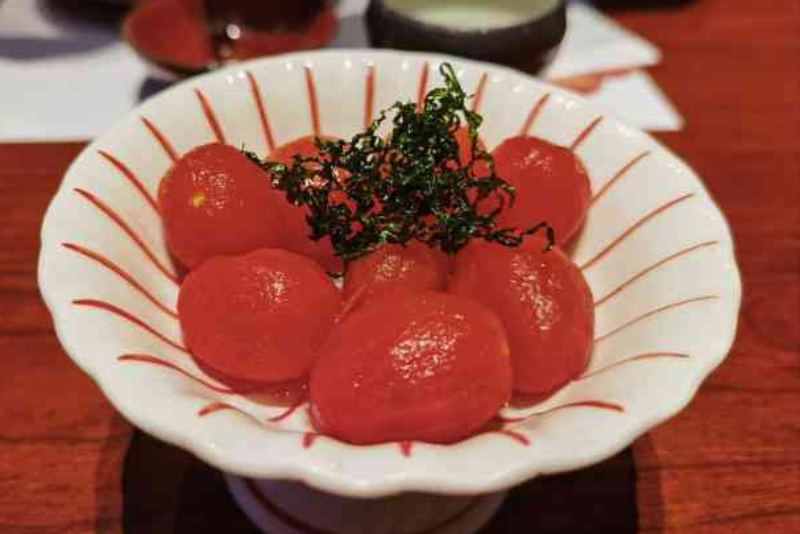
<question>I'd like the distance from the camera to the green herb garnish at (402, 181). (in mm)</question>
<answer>About 226 millimeters.</answer>
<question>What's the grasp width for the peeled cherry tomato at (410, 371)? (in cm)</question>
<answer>About 3.4 centimeters.</answer>
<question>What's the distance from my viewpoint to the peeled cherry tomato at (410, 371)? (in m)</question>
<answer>About 0.203 meters.</answer>
